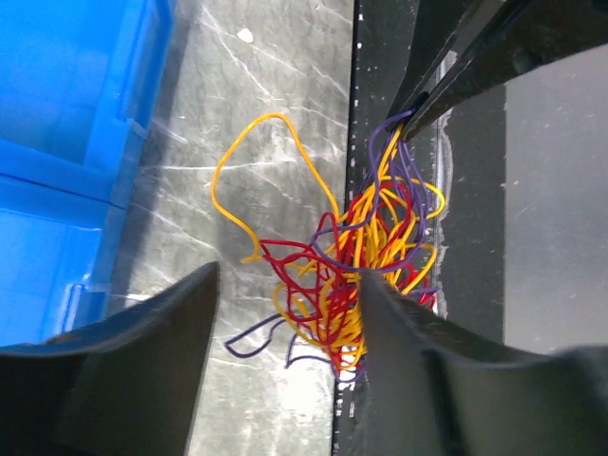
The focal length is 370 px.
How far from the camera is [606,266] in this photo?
27.9cm

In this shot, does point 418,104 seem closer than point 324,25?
Yes

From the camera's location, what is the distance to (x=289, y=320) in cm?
22.9

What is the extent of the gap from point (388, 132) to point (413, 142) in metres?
0.09

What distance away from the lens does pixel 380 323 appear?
11.5 centimetres

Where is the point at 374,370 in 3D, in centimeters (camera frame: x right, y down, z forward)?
(2.4, 4.7, 12.4)

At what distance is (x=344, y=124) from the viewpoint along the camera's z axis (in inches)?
9.86

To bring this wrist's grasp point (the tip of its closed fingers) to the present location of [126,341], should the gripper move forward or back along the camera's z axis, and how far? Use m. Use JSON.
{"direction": "back", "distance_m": 0.072}

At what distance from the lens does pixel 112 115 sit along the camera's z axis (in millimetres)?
172

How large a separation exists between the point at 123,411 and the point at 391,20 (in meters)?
0.28

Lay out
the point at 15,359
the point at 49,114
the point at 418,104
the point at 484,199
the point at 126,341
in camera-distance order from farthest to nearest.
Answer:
the point at 484,199, the point at 49,114, the point at 418,104, the point at 126,341, the point at 15,359

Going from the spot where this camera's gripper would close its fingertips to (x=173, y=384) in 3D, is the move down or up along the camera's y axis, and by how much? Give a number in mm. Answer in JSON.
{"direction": "down", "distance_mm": 26}

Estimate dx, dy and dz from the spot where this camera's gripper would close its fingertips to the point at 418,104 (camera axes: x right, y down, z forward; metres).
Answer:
(0.053, -0.069, 0.001)

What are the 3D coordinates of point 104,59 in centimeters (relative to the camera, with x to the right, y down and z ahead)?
(-12.1, -10.4, 22.4)

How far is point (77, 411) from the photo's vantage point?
61 millimetres

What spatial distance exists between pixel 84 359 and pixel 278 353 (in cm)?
18.2

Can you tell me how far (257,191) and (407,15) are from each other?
0.546 ft

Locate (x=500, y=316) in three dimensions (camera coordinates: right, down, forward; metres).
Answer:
(0.139, 0.061, 0.259)

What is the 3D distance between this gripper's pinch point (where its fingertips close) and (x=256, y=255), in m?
0.09

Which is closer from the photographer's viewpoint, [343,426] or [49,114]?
[49,114]

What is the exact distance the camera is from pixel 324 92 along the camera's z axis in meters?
0.25

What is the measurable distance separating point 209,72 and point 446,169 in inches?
6.74

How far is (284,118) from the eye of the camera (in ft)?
0.79

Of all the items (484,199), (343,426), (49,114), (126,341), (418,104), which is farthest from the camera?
(484,199)

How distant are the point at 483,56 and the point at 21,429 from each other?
5.42 inches

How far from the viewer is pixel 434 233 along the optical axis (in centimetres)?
25.3
